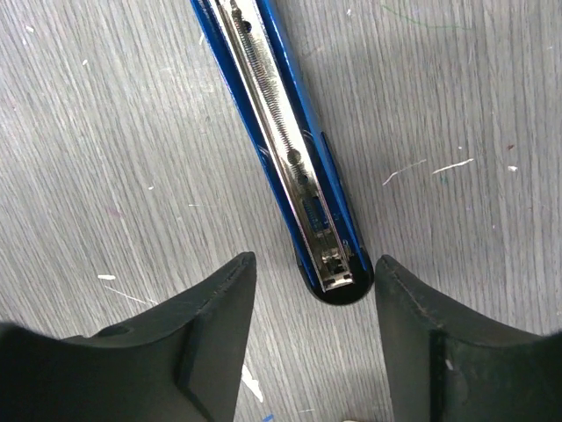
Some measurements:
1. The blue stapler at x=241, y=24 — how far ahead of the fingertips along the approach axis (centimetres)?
4.6
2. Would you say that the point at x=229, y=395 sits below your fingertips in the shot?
yes
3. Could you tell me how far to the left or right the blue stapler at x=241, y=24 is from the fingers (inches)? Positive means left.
0.9
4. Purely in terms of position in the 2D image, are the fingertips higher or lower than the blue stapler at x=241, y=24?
lower
